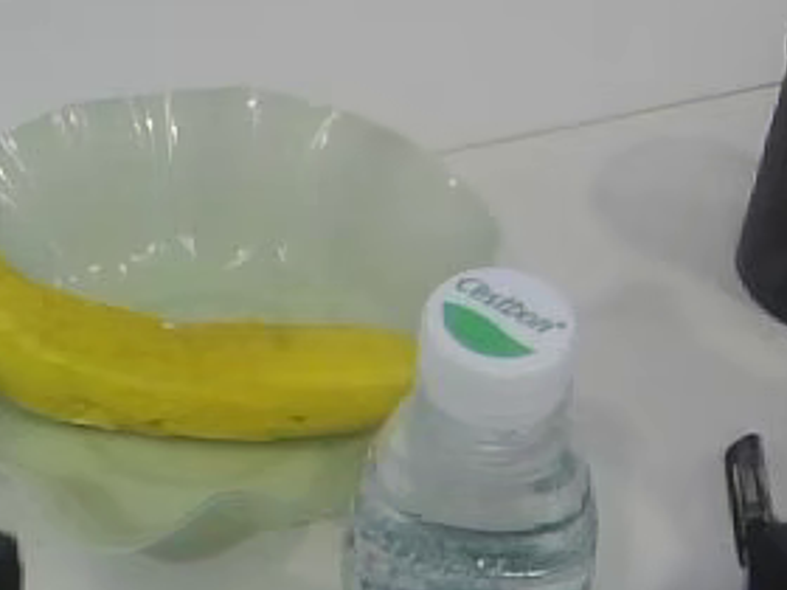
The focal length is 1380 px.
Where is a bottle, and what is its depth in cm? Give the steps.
Pixel: (470, 546)
Opposite edges: (344, 555), (594, 560)
Size in pixels = sqrt((594 - 344)**2 + (560 - 555)**2) = 250 px
Actual size ~ 5.7 cm
Depth = focal length * actual size / size in pixels = 1380 * 5.7 / 250 = 31.5 cm
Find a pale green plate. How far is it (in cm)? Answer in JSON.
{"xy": [189, 206], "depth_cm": 54.7}
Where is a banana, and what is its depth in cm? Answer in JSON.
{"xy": [77, 361], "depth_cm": 46.5}
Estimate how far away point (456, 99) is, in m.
0.65
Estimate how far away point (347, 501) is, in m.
0.46
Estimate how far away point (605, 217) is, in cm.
58.5
